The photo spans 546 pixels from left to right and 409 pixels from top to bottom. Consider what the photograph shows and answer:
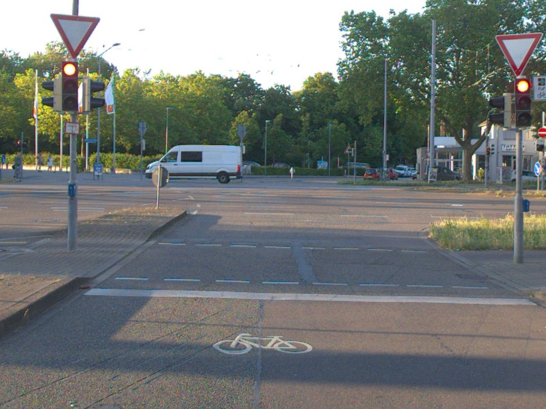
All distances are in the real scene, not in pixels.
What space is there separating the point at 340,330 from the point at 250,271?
451 cm

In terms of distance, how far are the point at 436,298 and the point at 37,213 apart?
16024 mm

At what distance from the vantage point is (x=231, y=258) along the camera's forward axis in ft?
45.5

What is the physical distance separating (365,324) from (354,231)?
1177 cm

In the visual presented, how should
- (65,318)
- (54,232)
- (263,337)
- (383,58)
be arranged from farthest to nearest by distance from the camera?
(383,58) → (54,232) → (65,318) → (263,337)

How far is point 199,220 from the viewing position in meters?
22.3

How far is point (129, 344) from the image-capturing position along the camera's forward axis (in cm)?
718

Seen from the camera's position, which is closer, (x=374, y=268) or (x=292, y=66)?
(x=374, y=268)

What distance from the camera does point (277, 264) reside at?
13.3 metres

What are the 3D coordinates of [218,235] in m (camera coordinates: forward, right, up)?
(17.91, -1.21, -0.65)

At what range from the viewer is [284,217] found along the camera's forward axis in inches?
938

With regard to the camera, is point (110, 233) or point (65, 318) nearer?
point (65, 318)

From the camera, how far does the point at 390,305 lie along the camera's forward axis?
9417 mm

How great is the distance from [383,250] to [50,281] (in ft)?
25.1

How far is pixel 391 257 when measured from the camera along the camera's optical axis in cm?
1460

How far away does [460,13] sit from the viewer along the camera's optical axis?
61201 mm

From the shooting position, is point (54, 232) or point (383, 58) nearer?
point (54, 232)

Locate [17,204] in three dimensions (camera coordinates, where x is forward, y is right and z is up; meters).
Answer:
(26.87, -8.39, 0.01)

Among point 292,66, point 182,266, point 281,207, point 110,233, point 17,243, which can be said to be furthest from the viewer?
point 292,66

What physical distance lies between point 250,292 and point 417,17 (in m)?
68.0

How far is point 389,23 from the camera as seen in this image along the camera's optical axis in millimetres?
66496

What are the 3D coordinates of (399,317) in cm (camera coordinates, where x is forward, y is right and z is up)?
(873, 137, -117)

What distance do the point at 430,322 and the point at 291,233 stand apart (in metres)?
10.5
